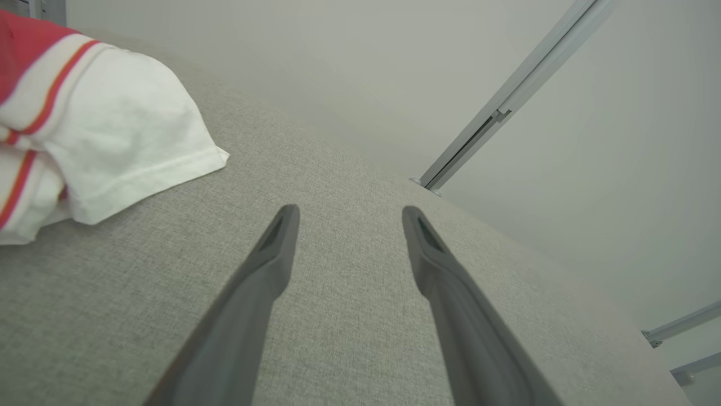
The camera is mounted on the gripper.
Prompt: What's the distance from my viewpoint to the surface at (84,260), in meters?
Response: 0.139 m

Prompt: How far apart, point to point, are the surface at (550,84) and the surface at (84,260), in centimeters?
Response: 77.3 cm

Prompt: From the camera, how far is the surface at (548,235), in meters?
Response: 0.806 m

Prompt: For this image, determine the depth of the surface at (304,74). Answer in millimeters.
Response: 642 mm

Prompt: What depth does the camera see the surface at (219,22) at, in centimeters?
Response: 60.2 cm

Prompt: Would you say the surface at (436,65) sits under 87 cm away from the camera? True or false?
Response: True

